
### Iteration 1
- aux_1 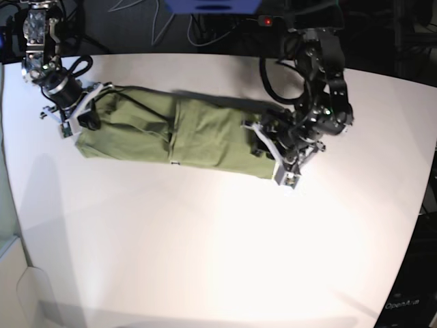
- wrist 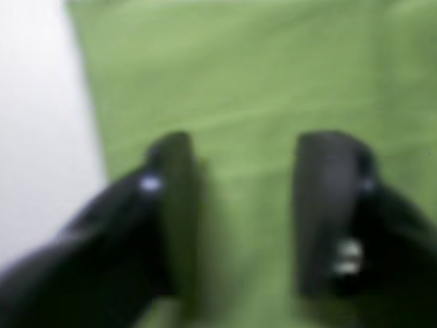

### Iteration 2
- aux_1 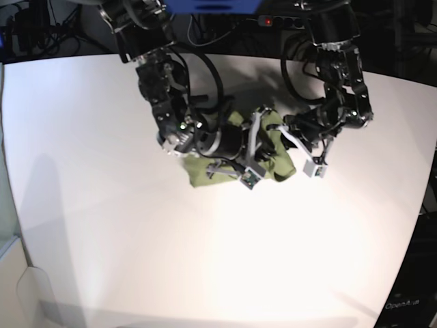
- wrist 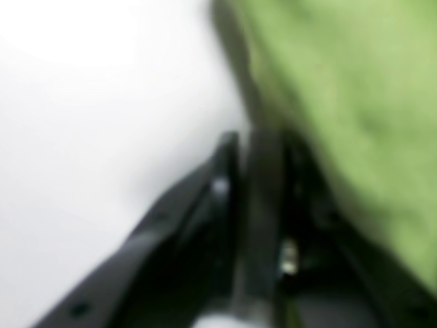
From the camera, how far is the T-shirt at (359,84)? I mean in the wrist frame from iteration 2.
11.6 cm.
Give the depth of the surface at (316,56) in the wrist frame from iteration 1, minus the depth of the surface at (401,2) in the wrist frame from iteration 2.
3.1 cm.

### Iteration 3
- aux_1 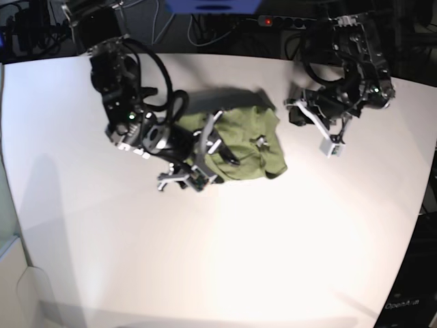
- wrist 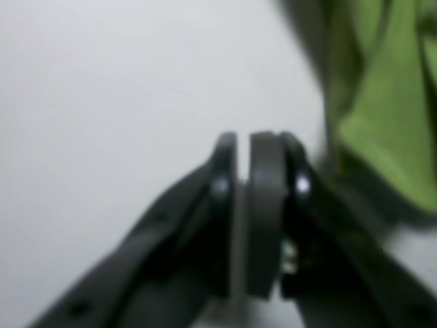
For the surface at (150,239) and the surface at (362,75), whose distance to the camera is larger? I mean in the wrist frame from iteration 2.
The surface at (362,75).
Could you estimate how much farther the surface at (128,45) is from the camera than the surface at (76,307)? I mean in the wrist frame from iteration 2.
5.5 cm.
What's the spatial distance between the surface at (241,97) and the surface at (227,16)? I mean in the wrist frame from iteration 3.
2.6 cm.
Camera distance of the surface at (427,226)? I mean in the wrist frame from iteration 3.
16.0 cm.
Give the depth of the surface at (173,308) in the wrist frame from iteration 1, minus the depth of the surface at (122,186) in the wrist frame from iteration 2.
3.1 cm.
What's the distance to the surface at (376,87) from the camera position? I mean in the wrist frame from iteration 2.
11.7 cm.
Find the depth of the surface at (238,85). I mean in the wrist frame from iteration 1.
15.0 cm.
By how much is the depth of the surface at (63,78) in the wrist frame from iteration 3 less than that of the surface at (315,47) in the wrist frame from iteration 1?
3.3 cm.
